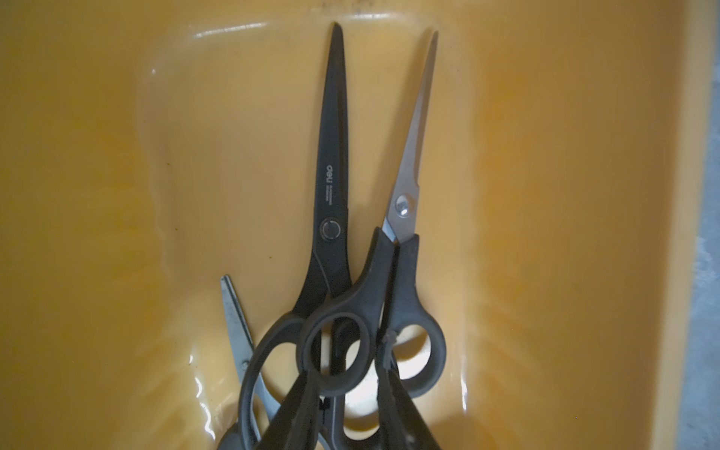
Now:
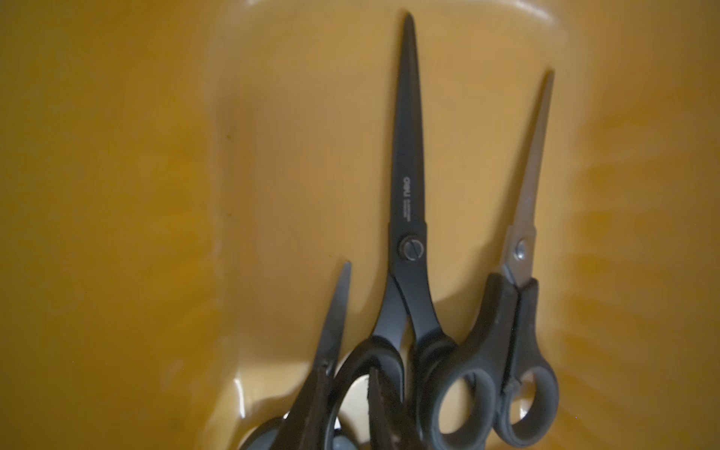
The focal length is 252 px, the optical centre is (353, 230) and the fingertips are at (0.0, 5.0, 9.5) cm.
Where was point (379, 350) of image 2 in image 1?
[296, 317]
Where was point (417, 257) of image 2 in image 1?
[335, 236]
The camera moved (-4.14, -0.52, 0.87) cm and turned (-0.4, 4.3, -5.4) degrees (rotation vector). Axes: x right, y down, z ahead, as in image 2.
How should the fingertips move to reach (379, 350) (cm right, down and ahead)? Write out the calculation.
Same point in image 1: (296, 317)
Lens distortion: small
Corrected for the turn = (296, 317) rotated by (0.4, -4.3, 5.4) degrees = (268, 310)
Disparity in x = 268 − 379 = -111 px
Pixels from centre = 268 − 353 = -85 px
Depth = (focal length × move right − pixels from centre × move ahead) / disparity = (252 × (-4.14) − (-85) × 0.87) / (-111) = (-1043.28 − (-73.95)) / (-111) = -969.33 / (-111) = 8.7 cm
Right of the camera ≈ 0.9 cm
Down from the camera ≈ 3.9 cm
Offset = (right, down, depth) − fingertips = (0.9, 3.9, 8.7) − (0.0, 5.0, 9.5) = (0.9, -1.1, -0.8) cm
Between the fingers? maybe
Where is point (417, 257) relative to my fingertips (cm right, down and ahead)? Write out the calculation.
Same point in image 1: (335, 236)
Lens distortion: small
Corrected for the turn = (335, 236) rotated by (0.4, -4.3, 5.4) degrees = (315, 232)
Disparity in x = 315 − 417 = -102 px
Pixels from centre = 315 − 353 = -38 px
Depth = (focal length × move right − pixels from centre × move ahead) / disparity = (252 × (-4.14) − (-38) × 0.87) / (-102) = (-1043.28 − (-33.06)) / (-102) = -1010.22 / (-102) = 9.9 cm
Right of the camera = (x − centre x) × depth / focal length = (417 − 353) × 9.9 / 252 = 2.5 cm
Down from the camera = (y − centre y) × depth / focal length = (257 − 230) × 9.9 / 252 = 1.1 cm
Offset = (right, down, depth) − fingertips = (2.5, 1.1, 9.9) − (0.0, 5.0, 9.5) = (2.5, -3.9, 0.4) cm
Between the fingers? no
